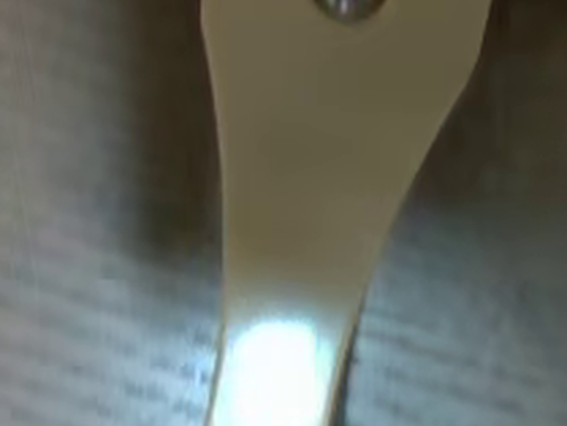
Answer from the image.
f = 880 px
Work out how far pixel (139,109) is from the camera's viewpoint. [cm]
about 13.1 centimetres

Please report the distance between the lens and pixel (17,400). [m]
about 0.148 metres

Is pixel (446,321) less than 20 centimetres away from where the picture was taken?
yes

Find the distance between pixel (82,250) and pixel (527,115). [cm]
about 7.0 centimetres

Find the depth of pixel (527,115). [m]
about 0.123 metres

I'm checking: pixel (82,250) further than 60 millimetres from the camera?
yes

